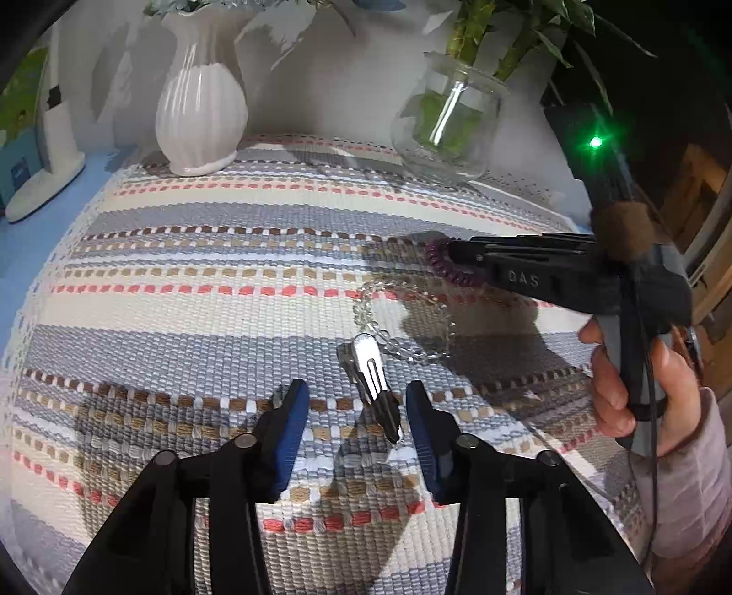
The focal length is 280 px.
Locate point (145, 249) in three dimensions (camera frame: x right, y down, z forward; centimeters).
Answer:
(-15.4, -4.5, 15.5)

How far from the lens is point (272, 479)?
67 mm

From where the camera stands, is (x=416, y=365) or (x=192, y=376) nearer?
(x=192, y=376)

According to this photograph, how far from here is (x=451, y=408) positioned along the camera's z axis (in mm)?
142

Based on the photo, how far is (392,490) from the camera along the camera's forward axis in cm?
11.0

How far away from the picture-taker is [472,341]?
174mm

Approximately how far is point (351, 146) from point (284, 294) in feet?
0.871

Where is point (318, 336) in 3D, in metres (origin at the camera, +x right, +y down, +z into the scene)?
(-0.022, 0.013, 0.150)

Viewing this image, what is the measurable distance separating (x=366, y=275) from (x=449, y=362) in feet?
0.254

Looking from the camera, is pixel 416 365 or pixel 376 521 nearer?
pixel 376 521

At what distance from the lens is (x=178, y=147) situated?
0.600 feet

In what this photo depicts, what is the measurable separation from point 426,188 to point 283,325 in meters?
0.237

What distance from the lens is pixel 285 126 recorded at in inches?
12.20

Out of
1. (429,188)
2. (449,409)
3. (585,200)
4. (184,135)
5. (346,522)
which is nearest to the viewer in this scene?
(346,522)

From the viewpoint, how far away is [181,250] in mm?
163

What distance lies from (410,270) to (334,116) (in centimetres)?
26.6

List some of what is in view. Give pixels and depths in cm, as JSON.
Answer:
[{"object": "silver hair clip", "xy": [373, 371], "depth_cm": 13.7}, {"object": "striped mat", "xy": [192, 274], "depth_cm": 15.4}]

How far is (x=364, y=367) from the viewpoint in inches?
5.38
